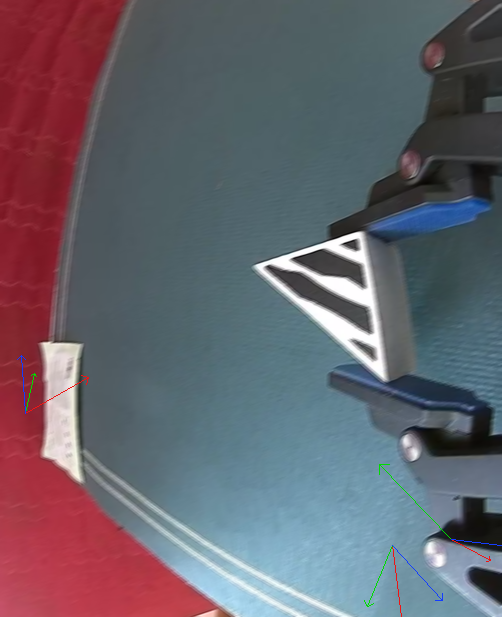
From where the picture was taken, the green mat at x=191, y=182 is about 0.242 m away.
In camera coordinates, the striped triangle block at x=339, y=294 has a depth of 0.105 m.
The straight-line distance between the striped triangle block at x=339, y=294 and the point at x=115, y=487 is 0.276 m.
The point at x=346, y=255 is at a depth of 0.103 m.
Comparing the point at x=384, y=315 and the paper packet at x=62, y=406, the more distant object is the paper packet at x=62, y=406.
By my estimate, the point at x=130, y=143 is 0.320 m from the camera.
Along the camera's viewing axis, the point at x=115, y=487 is 0.282 m out.
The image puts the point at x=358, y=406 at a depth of 0.147 m.
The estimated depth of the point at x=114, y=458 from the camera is 0.285 m.
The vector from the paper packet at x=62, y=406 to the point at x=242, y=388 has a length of 0.266 m.
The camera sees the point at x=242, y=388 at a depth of 0.193 m.
